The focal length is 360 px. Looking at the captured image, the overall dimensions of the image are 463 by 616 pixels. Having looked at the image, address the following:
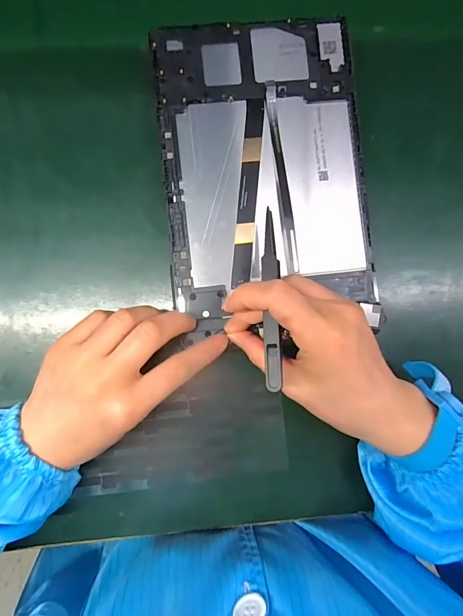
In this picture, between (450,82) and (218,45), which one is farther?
(450,82)

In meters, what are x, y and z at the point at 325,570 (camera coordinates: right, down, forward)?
(0.061, 0.170, 0.234)

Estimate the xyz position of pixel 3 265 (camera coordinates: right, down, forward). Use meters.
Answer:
(-0.180, -0.034, 0.286)

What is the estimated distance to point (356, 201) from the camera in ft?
0.910

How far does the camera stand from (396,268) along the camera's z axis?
305 millimetres

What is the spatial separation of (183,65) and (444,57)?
231 mm

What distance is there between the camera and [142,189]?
294 millimetres

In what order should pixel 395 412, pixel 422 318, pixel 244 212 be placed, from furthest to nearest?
1. pixel 422 318
2. pixel 244 212
3. pixel 395 412

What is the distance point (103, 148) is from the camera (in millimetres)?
295

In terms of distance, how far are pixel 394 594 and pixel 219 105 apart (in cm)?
34.9

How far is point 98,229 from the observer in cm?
29.6

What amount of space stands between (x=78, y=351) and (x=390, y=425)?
0.649 ft

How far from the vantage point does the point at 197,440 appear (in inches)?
11.58

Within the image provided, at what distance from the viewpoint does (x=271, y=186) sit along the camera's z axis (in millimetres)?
275

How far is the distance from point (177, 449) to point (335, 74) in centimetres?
32.0

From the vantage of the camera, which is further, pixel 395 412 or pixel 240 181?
pixel 240 181

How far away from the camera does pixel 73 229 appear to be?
0.967 ft

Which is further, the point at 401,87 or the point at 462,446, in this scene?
the point at 401,87

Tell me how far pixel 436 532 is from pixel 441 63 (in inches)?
14.67

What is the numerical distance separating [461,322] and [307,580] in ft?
0.749

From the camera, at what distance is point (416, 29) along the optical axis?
31.9 centimetres

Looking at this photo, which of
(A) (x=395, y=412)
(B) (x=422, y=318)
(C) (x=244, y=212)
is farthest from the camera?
(B) (x=422, y=318)

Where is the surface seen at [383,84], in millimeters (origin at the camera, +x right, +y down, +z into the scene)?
(132, -194, 314)
